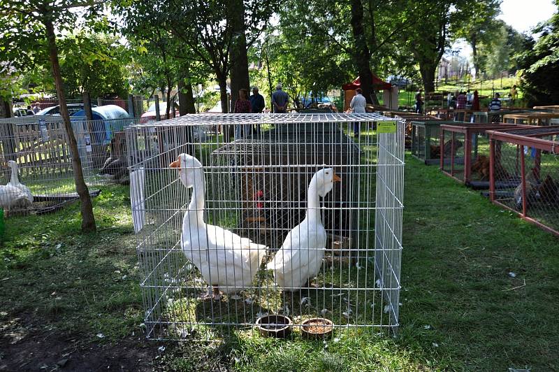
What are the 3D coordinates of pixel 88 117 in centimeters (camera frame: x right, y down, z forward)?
(-530, -191, 1203)

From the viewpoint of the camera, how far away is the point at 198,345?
11.4ft

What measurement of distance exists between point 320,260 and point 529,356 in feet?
5.97

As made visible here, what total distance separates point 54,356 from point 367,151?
3.40m

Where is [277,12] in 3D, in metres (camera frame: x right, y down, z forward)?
(-0.05, -3.73, 9.36)

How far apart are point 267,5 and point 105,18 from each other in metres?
3.88

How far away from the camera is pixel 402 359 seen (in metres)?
3.22

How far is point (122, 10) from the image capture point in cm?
770

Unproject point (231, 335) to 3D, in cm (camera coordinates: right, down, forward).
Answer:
(-40, 125, 361)

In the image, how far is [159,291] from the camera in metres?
4.26

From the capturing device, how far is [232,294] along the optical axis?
4340 mm

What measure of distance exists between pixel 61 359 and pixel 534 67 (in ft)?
73.4

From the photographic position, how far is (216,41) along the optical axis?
8.69m

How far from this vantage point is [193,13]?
316 inches

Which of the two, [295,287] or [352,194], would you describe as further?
[352,194]

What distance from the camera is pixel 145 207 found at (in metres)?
3.66

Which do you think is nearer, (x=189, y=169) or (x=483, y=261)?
(x=189, y=169)

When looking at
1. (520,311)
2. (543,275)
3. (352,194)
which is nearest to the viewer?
(520,311)

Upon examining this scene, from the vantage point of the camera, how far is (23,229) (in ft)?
21.6

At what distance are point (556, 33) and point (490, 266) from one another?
19.8m

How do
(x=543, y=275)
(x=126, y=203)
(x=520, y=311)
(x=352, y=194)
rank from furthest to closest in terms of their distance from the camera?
(x=126, y=203) > (x=352, y=194) > (x=543, y=275) > (x=520, y=311)

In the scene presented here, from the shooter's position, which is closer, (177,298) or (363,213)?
(177,298)

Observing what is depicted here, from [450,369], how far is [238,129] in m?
4.45
